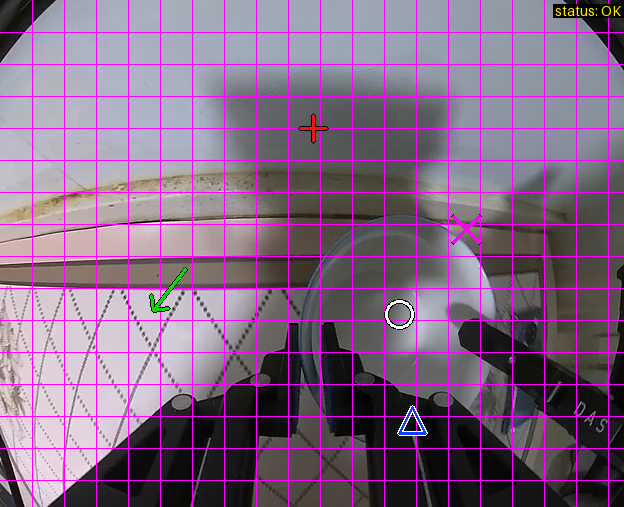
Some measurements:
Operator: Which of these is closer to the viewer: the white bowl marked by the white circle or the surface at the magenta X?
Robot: white bowl marked by the white circle
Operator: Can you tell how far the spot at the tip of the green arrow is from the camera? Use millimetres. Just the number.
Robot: 169
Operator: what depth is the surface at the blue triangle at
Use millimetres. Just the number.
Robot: 59
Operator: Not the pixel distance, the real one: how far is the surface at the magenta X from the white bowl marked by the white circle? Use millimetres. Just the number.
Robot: 146
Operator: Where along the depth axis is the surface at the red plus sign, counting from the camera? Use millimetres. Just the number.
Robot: 153
